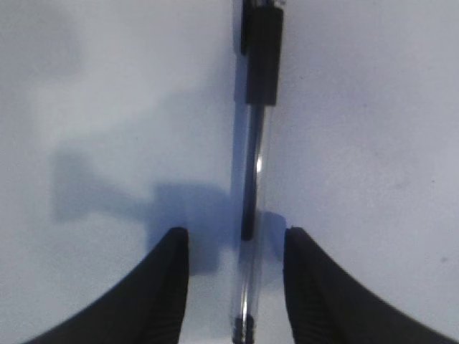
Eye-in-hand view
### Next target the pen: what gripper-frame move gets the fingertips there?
Right 0.3in, up 3.0in, forward 0.7in

